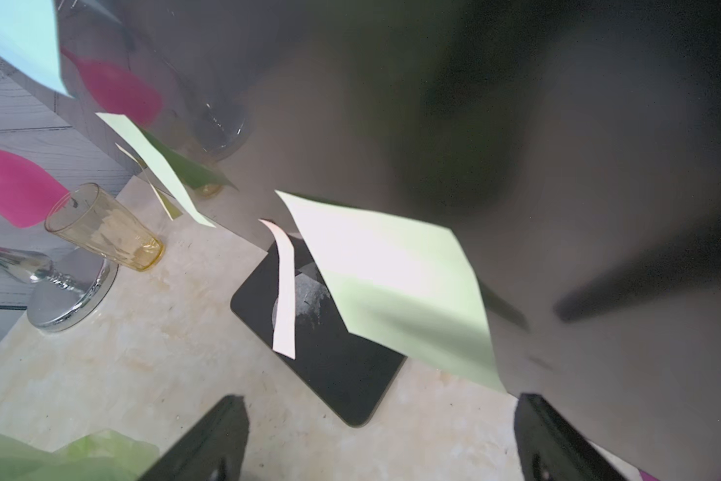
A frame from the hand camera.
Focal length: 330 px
### How far must the end effector move forward until its tips are level with the note at (393, 264)?
Estimated 20mm.

### Compute the x-y correction (tool frame, no approach) needed to point the gripper at the note at (393, 264).
The move is 2mm to the right and 28mm up.

